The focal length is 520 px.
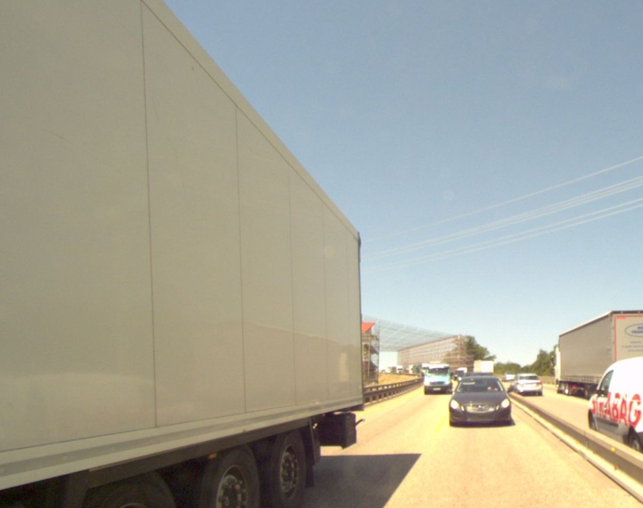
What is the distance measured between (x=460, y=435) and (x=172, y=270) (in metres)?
10.9

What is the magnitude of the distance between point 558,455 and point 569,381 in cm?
2202

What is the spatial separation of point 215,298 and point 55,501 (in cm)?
193

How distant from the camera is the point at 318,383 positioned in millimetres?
6543

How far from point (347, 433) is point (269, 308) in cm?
338

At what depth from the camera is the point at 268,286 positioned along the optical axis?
17.8 ft

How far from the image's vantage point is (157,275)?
381cm

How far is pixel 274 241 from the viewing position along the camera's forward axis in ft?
18.8

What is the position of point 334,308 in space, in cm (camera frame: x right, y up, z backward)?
(20, -72, -748)

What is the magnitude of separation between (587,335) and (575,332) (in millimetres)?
3276

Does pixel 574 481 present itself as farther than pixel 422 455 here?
No

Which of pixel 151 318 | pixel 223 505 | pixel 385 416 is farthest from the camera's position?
pixel 385 416

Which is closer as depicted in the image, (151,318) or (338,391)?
(151,318)

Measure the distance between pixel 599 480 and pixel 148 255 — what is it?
6525 millimetres

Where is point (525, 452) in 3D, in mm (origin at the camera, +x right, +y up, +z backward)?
(4028, -3895, -9541)

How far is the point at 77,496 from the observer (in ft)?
9.50

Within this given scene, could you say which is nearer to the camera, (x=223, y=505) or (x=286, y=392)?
(x=223, y=505)

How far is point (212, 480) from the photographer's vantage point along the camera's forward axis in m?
4.10

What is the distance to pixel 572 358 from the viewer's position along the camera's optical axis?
90.6 feet

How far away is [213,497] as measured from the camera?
4031 millimetres

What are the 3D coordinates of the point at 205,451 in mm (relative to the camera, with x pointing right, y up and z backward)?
(-834, -1444, -4049)

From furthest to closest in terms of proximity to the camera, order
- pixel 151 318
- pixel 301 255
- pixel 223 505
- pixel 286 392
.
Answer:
pixel 301 255 → pixel 286 392 → pixel 223 505 → pixel 151 318

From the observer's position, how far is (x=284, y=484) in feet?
18.5
